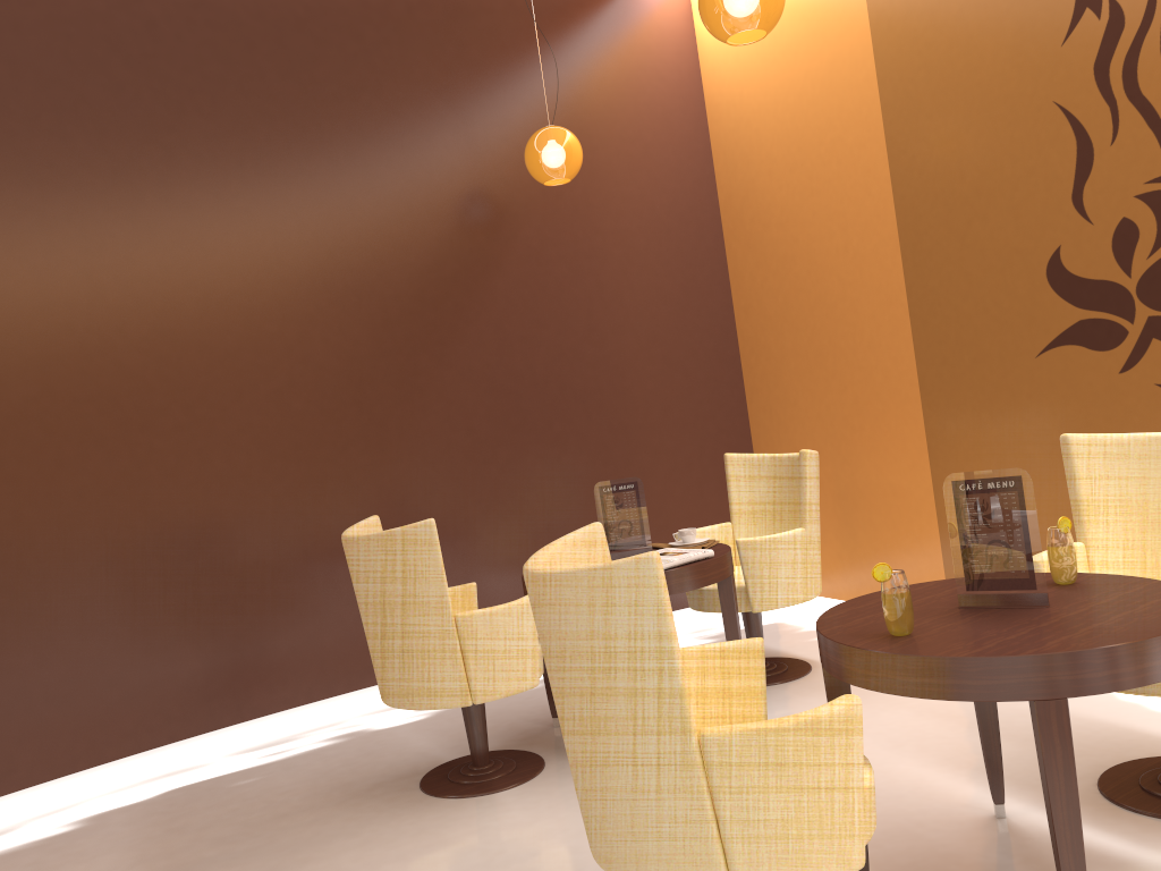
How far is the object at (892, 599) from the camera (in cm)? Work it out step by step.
Edges: (884, 562), (904, 636)
Physical size ≈ 17.5 cm
Size in pixels = √((904 − 884)² + (636 − 562)²) = 77 px
Focal length ≈ 1010 px
Depth = focal length × physical size / size in pixels = 1010 × 17.5 / 77 = 229.5 cm
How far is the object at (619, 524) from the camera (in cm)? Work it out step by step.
Edges: (615, 480), (627, 556)
Physical size ≈ 32.4 cm
Size in pixels = √((627 − 615)² + (556 − 480)²) = 77 px
Depth = focal length × physical size / size in pixels = 1010 × 32.4 / 77 = 425.0 cm
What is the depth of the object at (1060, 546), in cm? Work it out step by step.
Edges: (1058, 518), (1068, 584)
Physical size ≈ 17.4 cm
Size in pixels = √((1068 − 1058)² + (584 − 518)²) = 67 px
Depth = focal length × physical size / size in pixels = 1010 × 17.4 / 67 = 262.3 cm
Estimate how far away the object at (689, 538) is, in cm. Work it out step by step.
Edges: (674, 539), (710, 539)
Physical size ≈ 15.9 cm
Size in pixels = 710 − 674 = 36 px
Depth = focal length × physical size / size in pixels = 1010 × 15.9 / 36 = 446.1 cm
